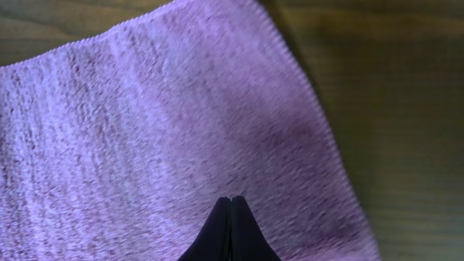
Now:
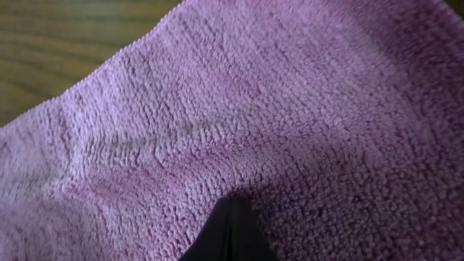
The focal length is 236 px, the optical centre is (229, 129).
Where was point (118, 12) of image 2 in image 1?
out of view
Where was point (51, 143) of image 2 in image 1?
out of view
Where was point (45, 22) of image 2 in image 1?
out of view
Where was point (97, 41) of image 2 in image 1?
out of view
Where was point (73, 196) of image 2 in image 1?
out of view
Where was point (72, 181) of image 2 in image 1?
out of view
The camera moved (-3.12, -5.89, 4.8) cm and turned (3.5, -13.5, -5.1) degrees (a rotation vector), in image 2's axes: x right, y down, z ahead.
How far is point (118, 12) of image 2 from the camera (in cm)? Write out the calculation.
In image 1: out of view, so can't triangulate
Depth ≈ 13.4 cm
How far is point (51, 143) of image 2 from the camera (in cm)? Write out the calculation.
In image 1: out of view, so can't triangulate
Depth ≈ 12.5 cm
